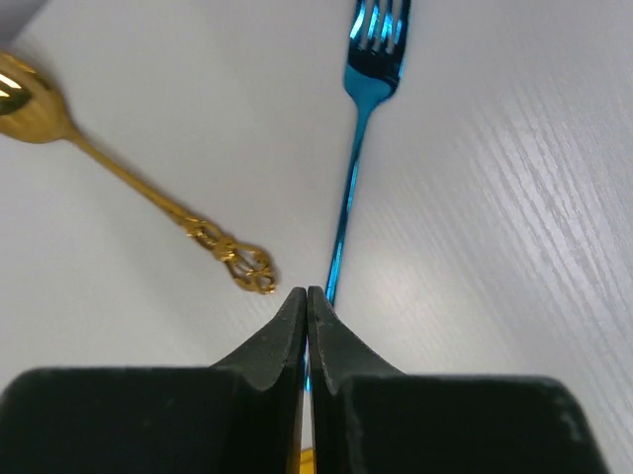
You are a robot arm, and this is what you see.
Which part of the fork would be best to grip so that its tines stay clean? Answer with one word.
Handle
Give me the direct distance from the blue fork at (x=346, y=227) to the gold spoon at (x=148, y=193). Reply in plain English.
Measured point to point, the blue fork at (x=346, y=227) and the gold spoon at (x=148, y=193) are 109 mm apart.
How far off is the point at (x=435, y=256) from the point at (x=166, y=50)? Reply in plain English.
A straight line from the point at (x=166, y=50) to the point at (x=435, y=256) would be 163 mm long.
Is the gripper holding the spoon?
No, the spoon is lying on the pale surface, away from the gripper's jaws.
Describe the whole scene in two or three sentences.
A gold spoon with an ornate openwork handle end and a shiny blue fork lie on a pale, smooth surface. The black jaws of a gripper reach in from the bottom, covering part of the fork's handle. A bit of something yellow shows beside the jaws at the bottom edge.
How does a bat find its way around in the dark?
Many bats make high-pitched sounds and listen for the echoes.
